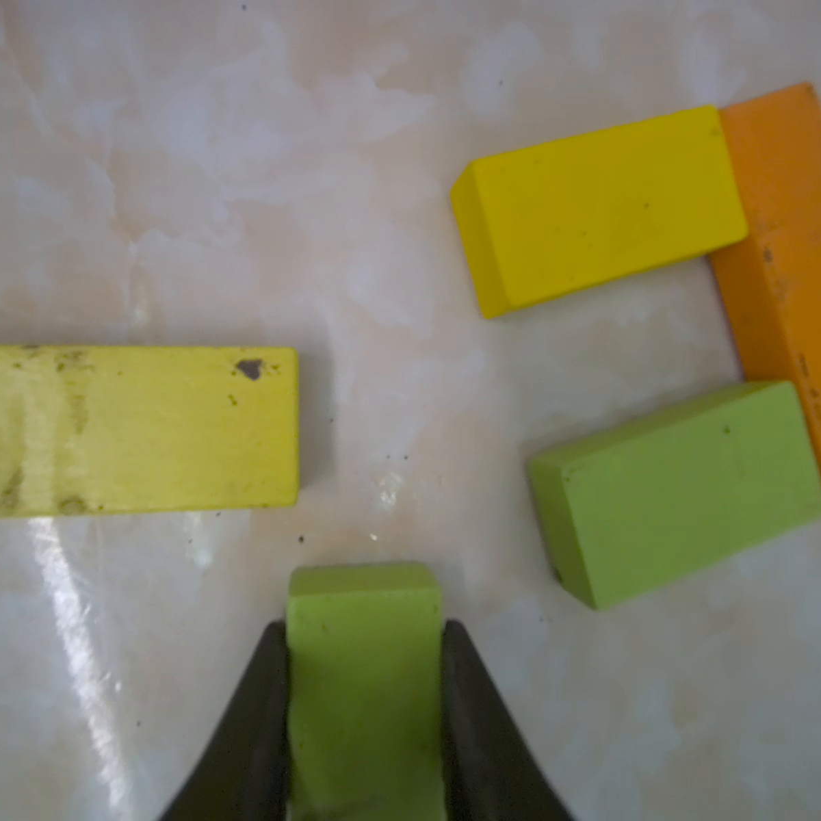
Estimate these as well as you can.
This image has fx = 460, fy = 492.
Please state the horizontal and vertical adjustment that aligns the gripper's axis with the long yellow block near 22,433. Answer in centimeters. left by 6.2, up by 4.7
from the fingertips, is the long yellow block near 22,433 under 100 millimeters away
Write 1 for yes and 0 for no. 1
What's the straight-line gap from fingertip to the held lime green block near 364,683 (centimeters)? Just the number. 1.2
